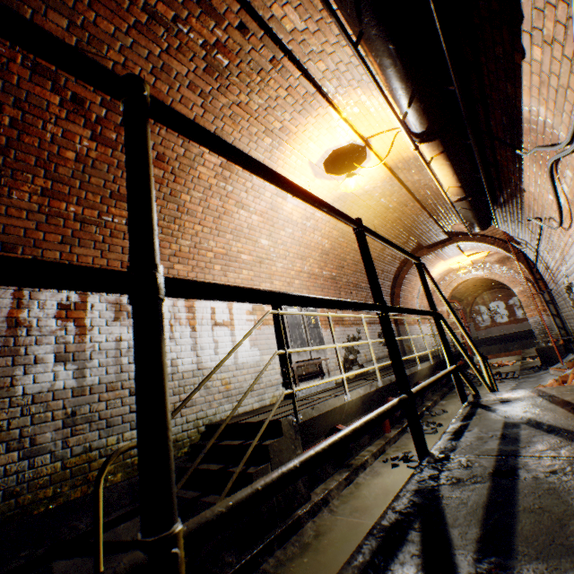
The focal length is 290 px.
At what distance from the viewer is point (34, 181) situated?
2.98 meters

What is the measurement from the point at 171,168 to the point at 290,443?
374 cm

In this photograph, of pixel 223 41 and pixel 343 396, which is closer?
pixel 223 41

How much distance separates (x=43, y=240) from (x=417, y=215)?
7.79 metres

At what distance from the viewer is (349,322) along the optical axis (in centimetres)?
809

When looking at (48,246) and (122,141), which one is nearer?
(48,246)

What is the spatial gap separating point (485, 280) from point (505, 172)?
65.5 feet

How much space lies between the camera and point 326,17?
2828 mm

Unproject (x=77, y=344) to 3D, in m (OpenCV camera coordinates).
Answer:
(-2.28, 0.63, 3.12)

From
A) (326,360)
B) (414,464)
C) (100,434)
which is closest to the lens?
(100,434)

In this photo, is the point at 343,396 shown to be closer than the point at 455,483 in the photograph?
No

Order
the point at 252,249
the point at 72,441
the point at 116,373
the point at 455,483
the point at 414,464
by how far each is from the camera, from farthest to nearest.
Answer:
the point at 252,249, the point at 414,464, the point at 116,373, the point at 72,441, the point at 455,483

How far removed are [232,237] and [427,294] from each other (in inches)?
135

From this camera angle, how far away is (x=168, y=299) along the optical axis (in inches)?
160

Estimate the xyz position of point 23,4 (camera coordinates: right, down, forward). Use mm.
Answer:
(-2173, -2328, 2369)

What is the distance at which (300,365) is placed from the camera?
18.8 feet

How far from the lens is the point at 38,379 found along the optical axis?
279cm

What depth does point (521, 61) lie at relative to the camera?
7.54 feet

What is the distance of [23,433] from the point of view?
8.57ft

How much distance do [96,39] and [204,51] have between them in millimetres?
979

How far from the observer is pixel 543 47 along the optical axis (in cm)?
201

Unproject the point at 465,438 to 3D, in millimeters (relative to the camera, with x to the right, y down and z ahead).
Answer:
(909, 768, 1458)

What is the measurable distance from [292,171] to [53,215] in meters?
3.50
